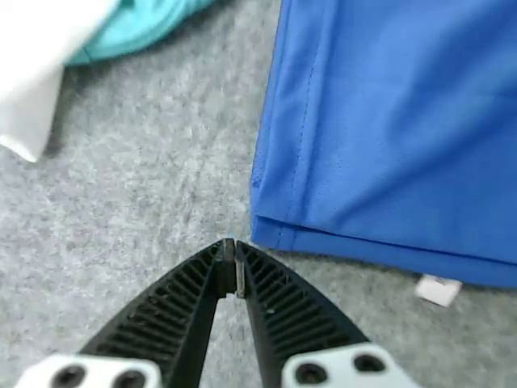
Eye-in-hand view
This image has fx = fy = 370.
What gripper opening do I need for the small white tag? About 0.4 in.
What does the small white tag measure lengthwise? Estimated 0.6 in.
